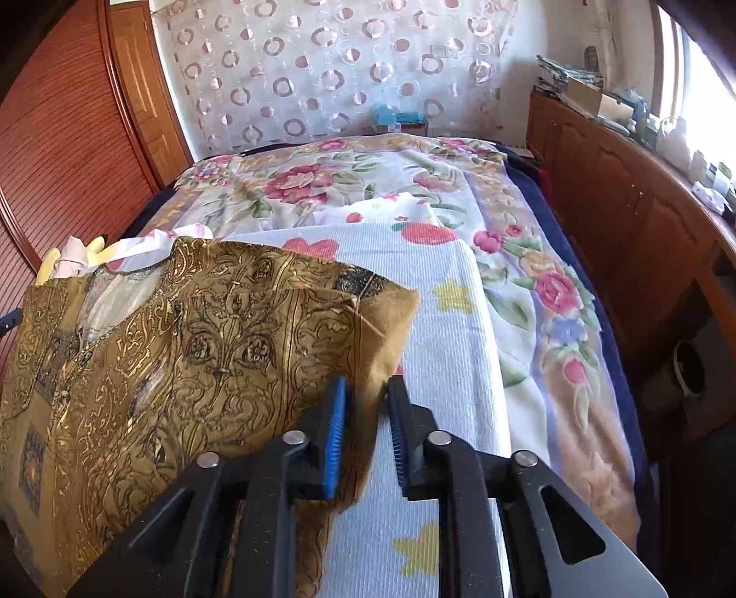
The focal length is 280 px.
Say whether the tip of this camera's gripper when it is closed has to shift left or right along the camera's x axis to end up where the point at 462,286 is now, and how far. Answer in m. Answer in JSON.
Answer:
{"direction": "right", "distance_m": 0.054}

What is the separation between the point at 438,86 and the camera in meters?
1.210

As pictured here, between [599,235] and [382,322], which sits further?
[599,235]

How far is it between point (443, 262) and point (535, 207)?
700mm

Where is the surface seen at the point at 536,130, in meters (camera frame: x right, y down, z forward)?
(0.993, -1.072, 1.194)

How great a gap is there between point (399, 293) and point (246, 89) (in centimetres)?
195.5

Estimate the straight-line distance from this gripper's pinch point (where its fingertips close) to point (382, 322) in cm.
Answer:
3.3

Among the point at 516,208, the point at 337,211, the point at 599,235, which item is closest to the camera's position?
the point at 337,211

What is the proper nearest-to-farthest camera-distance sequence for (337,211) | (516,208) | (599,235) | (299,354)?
(299,354) → (337,211) → (516,208) → (599,235)

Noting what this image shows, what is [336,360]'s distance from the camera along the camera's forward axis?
5.07 inches

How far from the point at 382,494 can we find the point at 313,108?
6.217ft

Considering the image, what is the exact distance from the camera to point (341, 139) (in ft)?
3.391

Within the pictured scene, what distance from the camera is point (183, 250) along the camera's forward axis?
202 millimetres

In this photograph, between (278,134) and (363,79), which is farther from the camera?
(278,134)

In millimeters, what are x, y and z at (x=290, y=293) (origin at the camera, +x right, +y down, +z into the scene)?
(-44, -11, 157)

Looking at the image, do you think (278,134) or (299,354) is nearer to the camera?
(299,354)

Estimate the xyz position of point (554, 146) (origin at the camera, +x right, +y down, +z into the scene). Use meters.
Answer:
(0.979, -0.873, 1.062)

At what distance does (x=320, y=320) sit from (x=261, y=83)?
1.907 metres

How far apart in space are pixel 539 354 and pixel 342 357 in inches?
15.69

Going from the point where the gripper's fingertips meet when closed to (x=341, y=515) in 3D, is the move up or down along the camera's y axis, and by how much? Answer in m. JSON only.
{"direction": "down", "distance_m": 0.047}

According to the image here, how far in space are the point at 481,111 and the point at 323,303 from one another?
178.3 cm

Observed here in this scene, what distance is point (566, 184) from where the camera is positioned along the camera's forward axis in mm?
1031

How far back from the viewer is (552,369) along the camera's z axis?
1.232 ft

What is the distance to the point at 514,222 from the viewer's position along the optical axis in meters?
0.613

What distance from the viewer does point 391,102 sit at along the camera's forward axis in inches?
52.97

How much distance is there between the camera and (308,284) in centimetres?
16.3

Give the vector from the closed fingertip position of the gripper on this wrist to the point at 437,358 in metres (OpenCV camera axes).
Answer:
(0.032, -0.015, 0.004)
